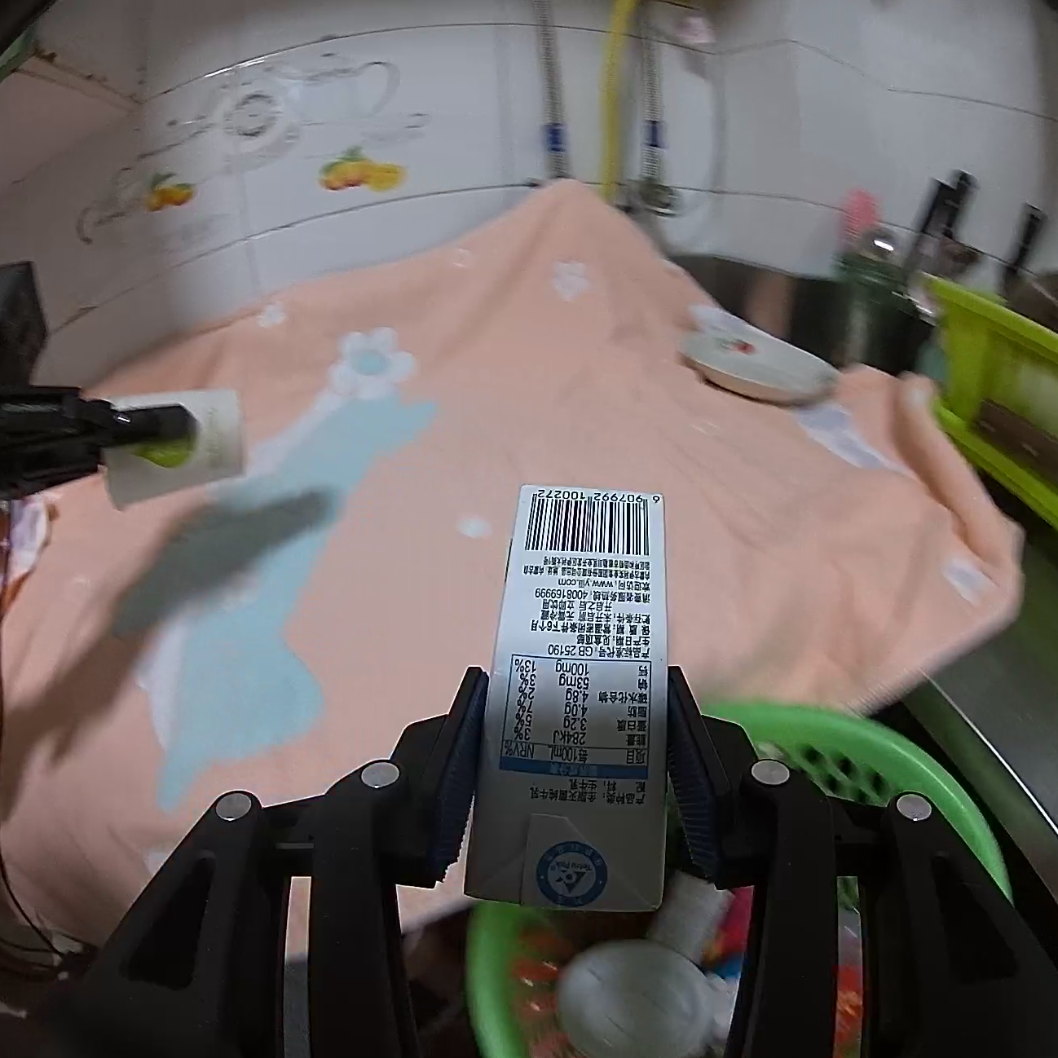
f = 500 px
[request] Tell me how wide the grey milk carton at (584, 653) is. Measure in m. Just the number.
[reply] 0.039
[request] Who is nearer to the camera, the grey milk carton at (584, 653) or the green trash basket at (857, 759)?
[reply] grey milk carton
